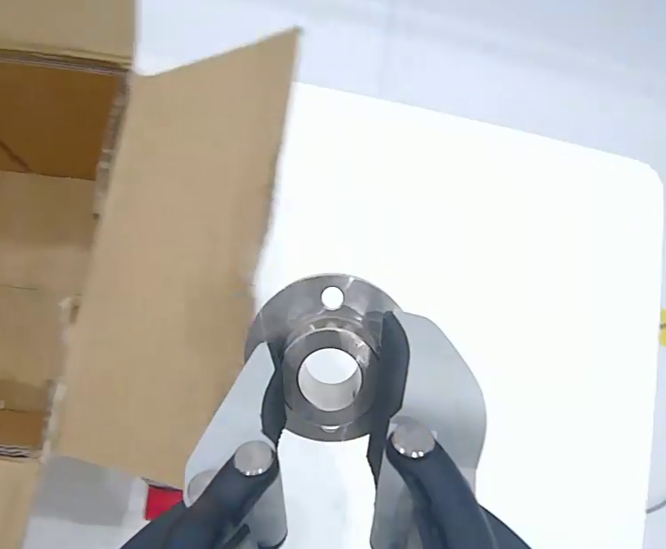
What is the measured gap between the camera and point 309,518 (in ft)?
1.202

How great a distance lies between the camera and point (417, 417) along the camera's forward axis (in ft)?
0.293

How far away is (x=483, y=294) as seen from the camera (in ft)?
1.410

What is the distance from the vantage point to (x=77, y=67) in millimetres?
278

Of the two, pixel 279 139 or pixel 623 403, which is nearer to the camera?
pixel 279 139

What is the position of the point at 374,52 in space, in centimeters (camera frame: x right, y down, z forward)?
(10.8, -58.1, 119.7)

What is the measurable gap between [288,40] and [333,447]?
0.320 m

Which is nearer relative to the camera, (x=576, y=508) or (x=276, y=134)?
(x=276, y=134)

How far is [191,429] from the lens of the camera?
0.202m

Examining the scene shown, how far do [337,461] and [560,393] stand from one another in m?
0.232

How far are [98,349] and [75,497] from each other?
0.221 m

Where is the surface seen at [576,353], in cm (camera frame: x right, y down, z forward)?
(24.6, 8.2, 42.2)

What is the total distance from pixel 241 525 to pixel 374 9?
4.651 feet

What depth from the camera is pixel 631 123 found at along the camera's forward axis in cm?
123.7

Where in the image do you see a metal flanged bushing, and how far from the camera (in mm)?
(326, 381), 127 mm

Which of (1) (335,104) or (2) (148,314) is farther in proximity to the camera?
(1) (335,104)

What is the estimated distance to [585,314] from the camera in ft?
1.420

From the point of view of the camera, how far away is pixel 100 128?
13.17 inches
